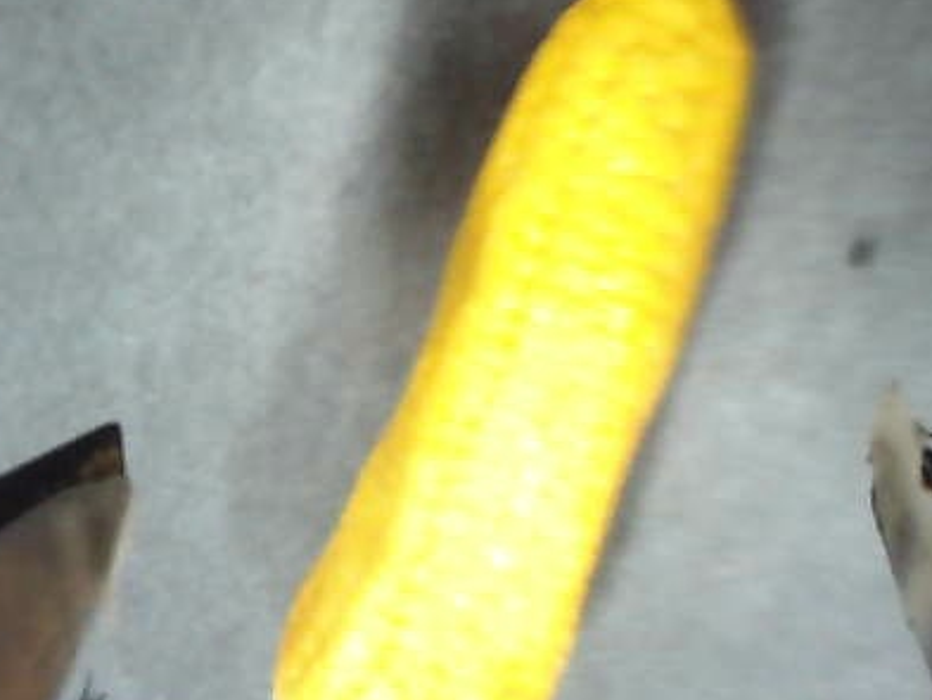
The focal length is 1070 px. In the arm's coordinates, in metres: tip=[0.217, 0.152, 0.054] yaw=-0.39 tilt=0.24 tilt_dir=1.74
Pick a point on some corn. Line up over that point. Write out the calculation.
Corn: at (432, 625)
Where the gripper would land: (523, 418)
Error right in the image ~ -0.012 m
Error up in the image ~ -0.029 m
Image right, in the arm's axes = (cos(yaw), sin(yaw)) = (cos(-0.39), sin(-0.39)) = (0.925, -0.380)
Image up, in the arm's axes = (-sin(yaw), cos(yaw)) = (0.380, 0.925)
Move = error right * image right + error up * image up = -0.012 * (0.925, -0.380) + (-0.029) * (0.380, 0.925) = (-0.022, -0.022) m
Goal = tip + move = (0.217, 0.152) + (-0.022, -0.022) = (0.195, 0.130) m
Length of the move = sqrt((-0.022)**2 + (-0.022)**2) = 0.031 m
Lined up before the move (within 0.02 m)? 0.031 >= 0.02, so no
